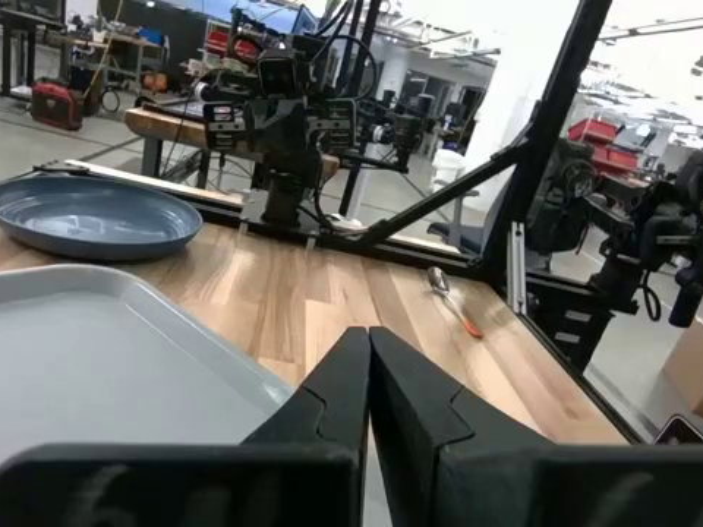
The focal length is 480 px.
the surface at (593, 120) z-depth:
16.5 ft
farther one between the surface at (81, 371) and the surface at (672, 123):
The surface at (672, 123)
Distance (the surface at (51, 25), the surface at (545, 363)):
18.7 ft
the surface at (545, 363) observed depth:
1.9 ft
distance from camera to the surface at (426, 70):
16.3 ft
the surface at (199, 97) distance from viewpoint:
5.4 ft
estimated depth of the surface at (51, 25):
15.0 ft
